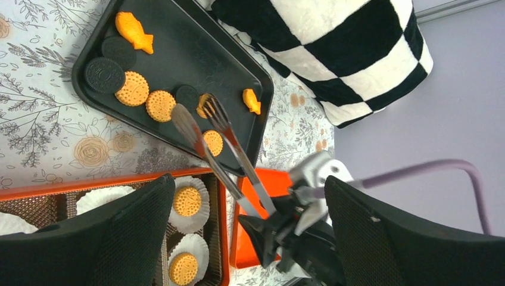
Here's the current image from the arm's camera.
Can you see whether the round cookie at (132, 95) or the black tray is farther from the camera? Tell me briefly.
The black tray, I'd say.
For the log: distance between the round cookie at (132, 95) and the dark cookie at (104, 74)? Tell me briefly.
The distance is about 4.4 centimetres.
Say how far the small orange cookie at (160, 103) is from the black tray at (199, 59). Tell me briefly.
approx 12.1 centimetres
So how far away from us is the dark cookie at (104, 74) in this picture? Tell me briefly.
Maybe 32.1 centimetres.
